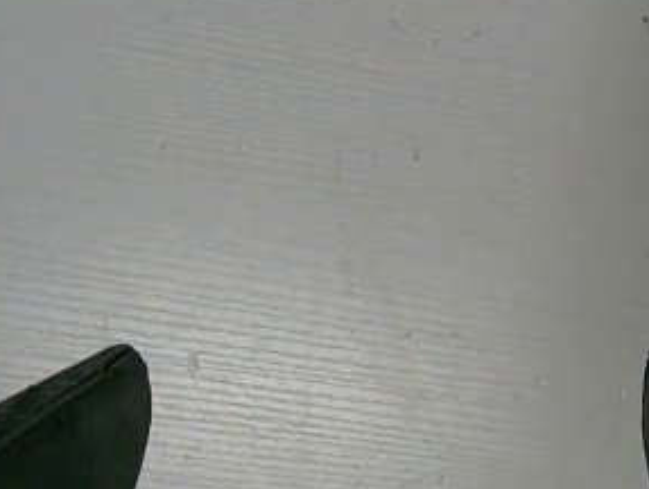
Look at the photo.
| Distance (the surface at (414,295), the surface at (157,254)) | 9.6 centimeters |
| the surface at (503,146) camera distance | 36.7 centimeters |
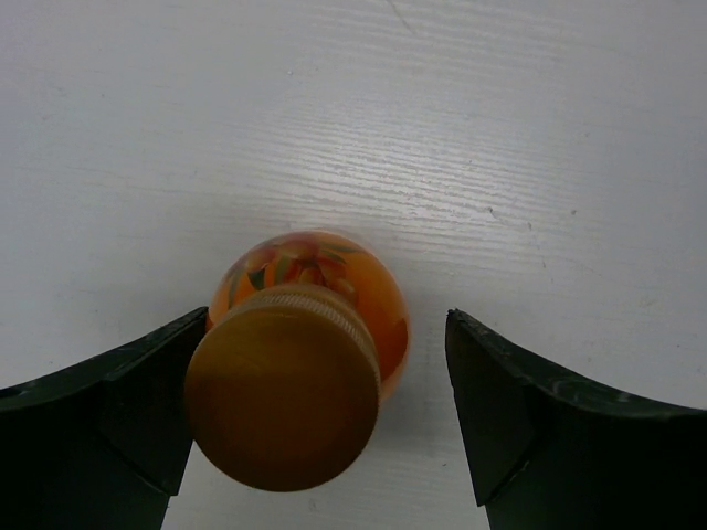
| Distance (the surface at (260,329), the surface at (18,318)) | 18.7 centimeters |
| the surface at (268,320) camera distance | 8.2 centimeters |
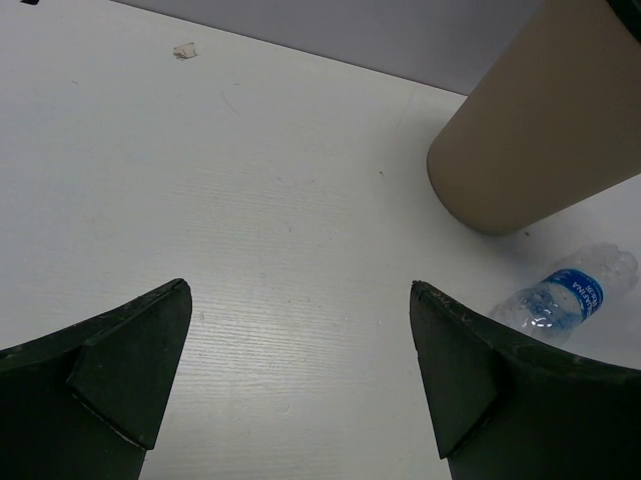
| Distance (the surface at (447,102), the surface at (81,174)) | 46.5 centimeters |
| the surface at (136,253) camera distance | 34.2 centimeters |
